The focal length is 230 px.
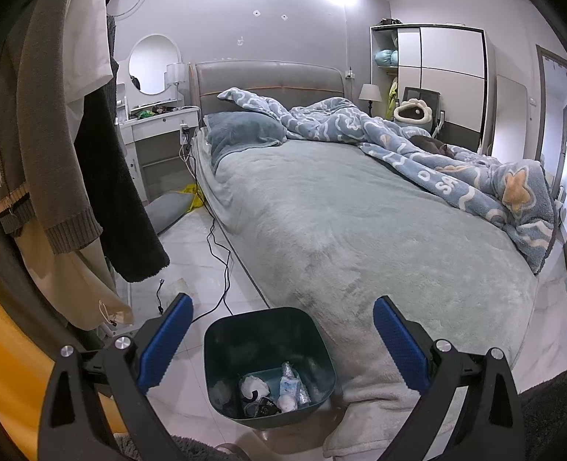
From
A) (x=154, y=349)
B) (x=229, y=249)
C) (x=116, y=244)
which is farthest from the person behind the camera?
(x=229, y=249)

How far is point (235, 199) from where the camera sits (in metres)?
0.80

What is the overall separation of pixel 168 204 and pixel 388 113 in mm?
2690

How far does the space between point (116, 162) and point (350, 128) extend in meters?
1.01

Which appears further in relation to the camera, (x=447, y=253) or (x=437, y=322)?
(x=447, y=253)

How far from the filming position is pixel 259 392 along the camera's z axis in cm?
48.9

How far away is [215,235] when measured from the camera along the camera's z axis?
1187 mm

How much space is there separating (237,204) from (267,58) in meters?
1.69

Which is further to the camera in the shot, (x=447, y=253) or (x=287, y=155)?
(x=287, y=155)

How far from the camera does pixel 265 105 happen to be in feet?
4.25

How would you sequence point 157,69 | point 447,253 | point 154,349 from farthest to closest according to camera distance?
1. point 157,69
2. point 447,253
3. point 154,349

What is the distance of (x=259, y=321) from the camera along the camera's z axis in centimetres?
45.2

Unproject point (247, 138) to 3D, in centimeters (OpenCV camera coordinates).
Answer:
(-17.8, -45.5, 105.2)

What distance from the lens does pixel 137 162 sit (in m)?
1.27

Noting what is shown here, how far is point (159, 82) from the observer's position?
128.7cm

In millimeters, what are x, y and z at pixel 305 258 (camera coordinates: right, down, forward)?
(43, 54, 434)

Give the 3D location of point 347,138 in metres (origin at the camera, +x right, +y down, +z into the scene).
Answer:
(0.331, -0.472, 1.070)

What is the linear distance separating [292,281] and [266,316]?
0.303 ft

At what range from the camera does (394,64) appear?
1.95m

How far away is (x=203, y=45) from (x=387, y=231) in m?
1.97

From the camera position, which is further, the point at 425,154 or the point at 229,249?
the point at 229,249

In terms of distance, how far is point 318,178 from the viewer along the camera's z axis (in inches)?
25.40

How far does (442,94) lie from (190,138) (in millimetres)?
2397
